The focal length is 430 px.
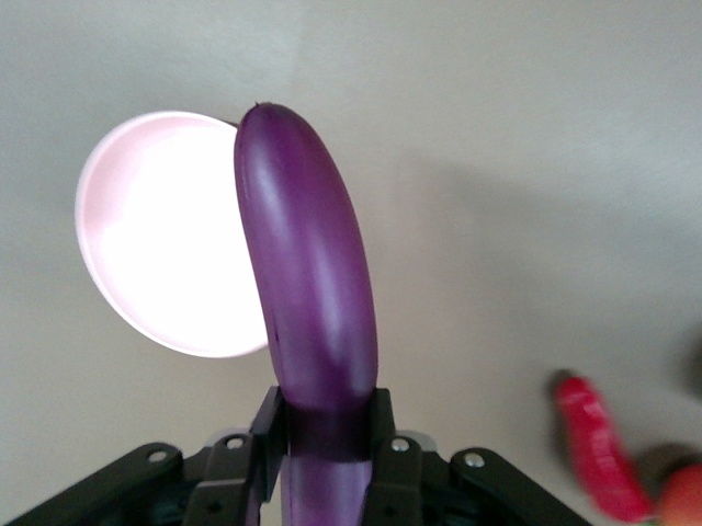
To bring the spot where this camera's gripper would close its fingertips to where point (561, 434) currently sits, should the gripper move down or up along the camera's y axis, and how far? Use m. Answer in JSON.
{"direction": "down", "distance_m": 0.079}

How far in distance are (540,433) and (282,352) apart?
0.312 metres

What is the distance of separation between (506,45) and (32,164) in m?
0.392

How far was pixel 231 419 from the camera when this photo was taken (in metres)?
0.411

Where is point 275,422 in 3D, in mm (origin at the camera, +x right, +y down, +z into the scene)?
(-25, 50, 137)

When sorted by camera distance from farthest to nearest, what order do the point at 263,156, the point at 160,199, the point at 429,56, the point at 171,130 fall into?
the point at 160,199
the point at 171,130
the point at 429,56
the point at 263,156

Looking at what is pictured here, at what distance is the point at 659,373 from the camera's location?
326 mm

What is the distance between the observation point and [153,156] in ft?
1.080

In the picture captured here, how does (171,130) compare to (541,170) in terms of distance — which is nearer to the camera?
(541,170)

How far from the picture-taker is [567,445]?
14.13 inches

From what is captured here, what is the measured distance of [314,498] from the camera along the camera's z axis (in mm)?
140

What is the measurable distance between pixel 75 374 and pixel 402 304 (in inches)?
13.48

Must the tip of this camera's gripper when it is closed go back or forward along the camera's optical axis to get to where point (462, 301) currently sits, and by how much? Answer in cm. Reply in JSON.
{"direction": "forward", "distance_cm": 17.1}

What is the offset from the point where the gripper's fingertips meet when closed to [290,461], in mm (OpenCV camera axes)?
(-12, 4, -20)

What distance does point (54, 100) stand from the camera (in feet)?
1.122

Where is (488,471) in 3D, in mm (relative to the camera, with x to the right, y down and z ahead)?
(33, 51, 105)

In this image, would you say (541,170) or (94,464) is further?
(94,464)

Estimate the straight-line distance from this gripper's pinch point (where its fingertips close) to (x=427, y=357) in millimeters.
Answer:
205

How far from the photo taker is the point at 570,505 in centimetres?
37.7

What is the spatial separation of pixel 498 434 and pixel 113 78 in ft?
1.410

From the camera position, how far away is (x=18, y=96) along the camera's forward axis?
13.63 inches

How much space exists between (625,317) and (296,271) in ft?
0.972

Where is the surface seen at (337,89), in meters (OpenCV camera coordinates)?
(-0.012, -0.128, 0.303)

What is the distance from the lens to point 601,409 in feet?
1.046

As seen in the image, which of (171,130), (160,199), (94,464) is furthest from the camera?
(94,464)

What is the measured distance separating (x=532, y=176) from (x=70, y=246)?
1.291ft
